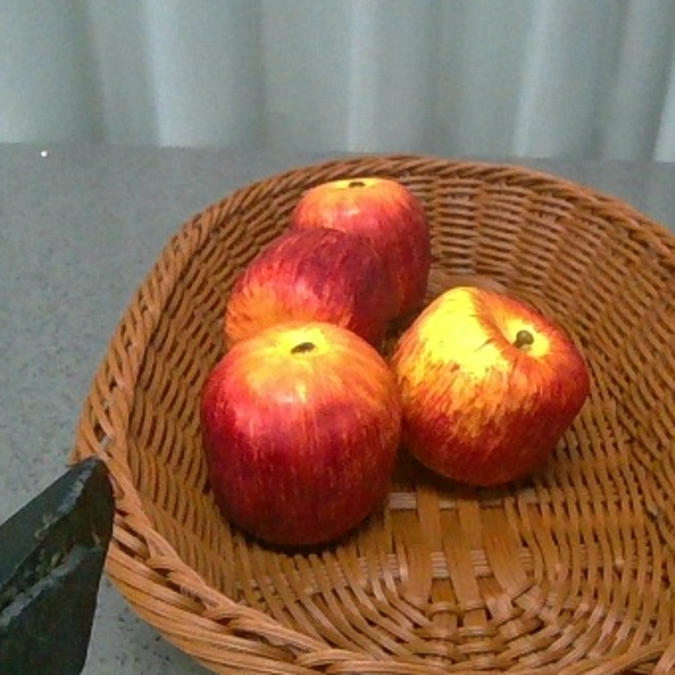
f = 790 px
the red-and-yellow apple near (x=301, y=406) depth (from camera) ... 23.8 cm.
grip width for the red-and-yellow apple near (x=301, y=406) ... 6.1 cm.
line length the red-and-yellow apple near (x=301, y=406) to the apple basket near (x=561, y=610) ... 10.2 cm.
